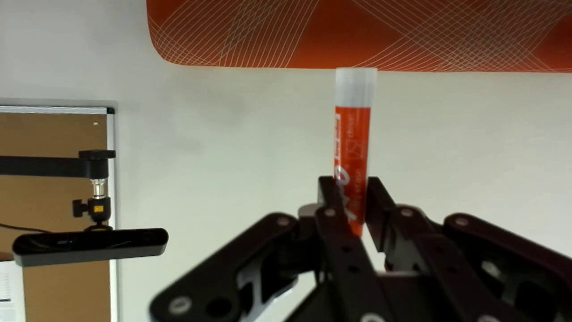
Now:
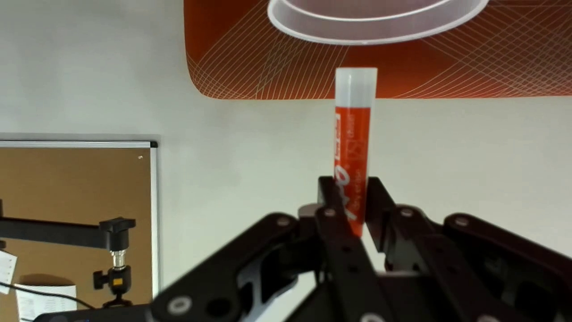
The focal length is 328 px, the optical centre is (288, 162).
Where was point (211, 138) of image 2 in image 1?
[172, 106]
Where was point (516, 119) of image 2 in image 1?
[450, 95]
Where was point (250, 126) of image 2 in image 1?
[212, 95]
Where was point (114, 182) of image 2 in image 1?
[65, 150]
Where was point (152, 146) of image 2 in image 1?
[108, 112]
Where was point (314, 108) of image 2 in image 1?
[274, 79]
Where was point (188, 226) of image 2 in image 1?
[147, 195]
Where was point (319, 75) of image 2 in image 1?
[282, 43]
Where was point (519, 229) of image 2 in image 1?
[451, 192]
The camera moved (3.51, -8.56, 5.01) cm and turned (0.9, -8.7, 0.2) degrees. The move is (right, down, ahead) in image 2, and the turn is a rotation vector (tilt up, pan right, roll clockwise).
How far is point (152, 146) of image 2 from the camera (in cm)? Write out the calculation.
Same point in image 1: (108, 112)
Lens distortion: small
Corrected for the turn = (108, 112) rotated by (-0.9, 8.7, -0.2) degrees = (168, 121)
Parallax in y = 121 - 146 = -25 px
Pixels from centre = 121 - 162 = -41 px
Depth = (focal length × move down - pixels from centre × move ahead) / parallax = (328 × (-8.56) - (-41) × 5.01) / (-25) = (-2807.68 - (-205.41)) / (-25) = -2602.27 / (-25) = 104.1 cm
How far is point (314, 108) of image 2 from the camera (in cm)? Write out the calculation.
Same point in image 1: (274, 79)
Lens distortion: small
Corrected for the turn = (274, 79) rotated by (-0.9, 8.7, -0.2) degrees = (324, 84)
Parallax in y = 84 - 108 = -24 px
Pixels from centre = 84 - 162 = -78 px
Depth = (focal length × move down - pixels from centre × move ahead) / parallax = (328 × (-8.56) - (-78) × 5.01) / (-24) = (-2807.68 - (-390.78)) / (-24) = -2416.9 / (-24) = 100.7 cm
